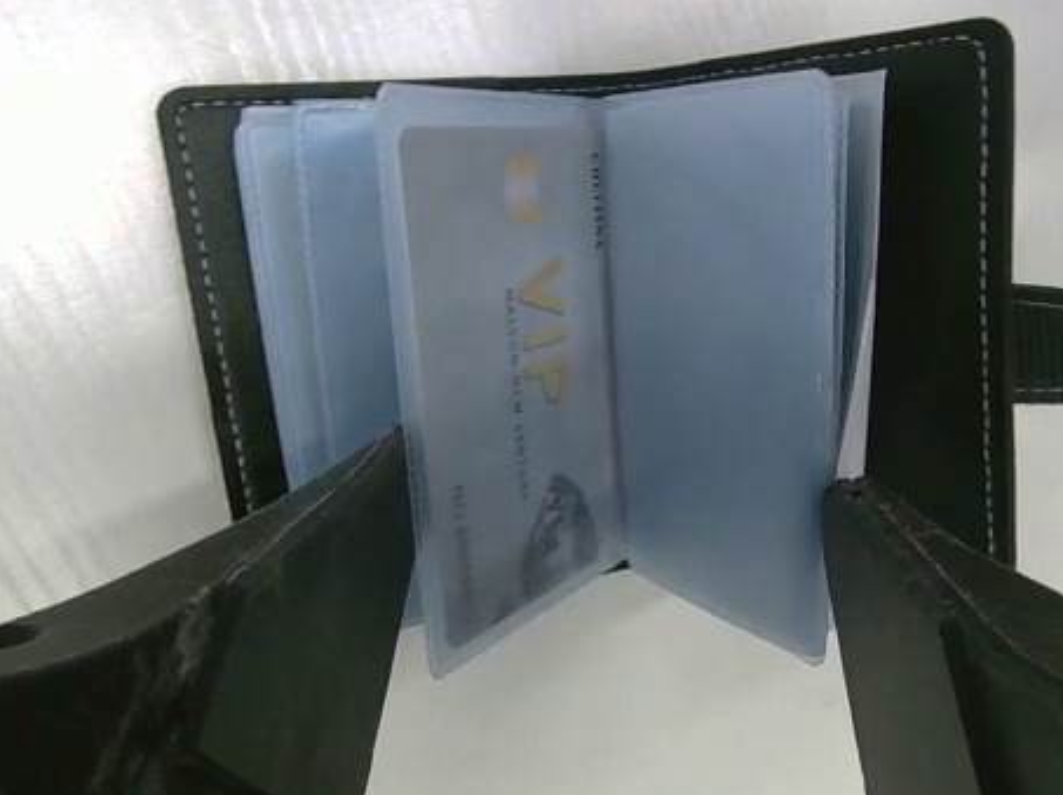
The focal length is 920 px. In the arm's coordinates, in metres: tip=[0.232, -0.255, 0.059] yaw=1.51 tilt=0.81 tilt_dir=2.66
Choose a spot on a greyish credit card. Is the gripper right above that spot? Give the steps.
Greyish credit card: pixel (510, 425)
Where the gripper would land: (579, 469)
Error right in the image ≈ -0.015 m
Error up in the image ≈ 0.010 m
Image right, in the arm's axes = (cos(yaw), sin(yaw)) = (cos(1.51), sin(1.51)) = (0.061, 0.998)
Image up, in the arm's axes = (-sin(yaw), cos(yaw)) = (-0.998, 0.061)
Move = error right * image right + error up * image up = -0.015 * (0.061, 0.998) + 0.010 * (-0.998, 0.061) = (-0.011, -0.014) m
Target = tip + move = (0.232, -0.255) + (-0.011, -0.014) = (0.221, -0.269) m
Length of the move = sqrt((-0.011)^2 + (-0.014)^2) = 0.018 m
Lined up (within 0.02 m)? 0.018 < 0.02, so yes
